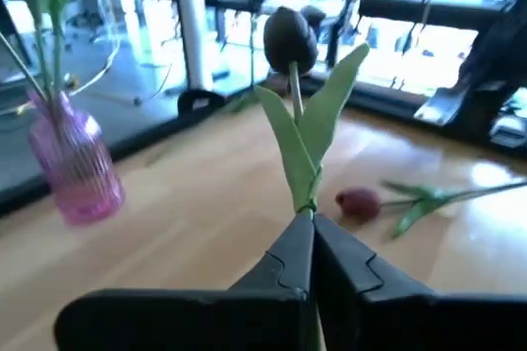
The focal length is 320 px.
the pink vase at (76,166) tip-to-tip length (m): 0.116
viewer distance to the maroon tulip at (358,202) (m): 0.333
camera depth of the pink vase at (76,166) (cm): 28.8
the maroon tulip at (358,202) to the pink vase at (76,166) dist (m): 0.273
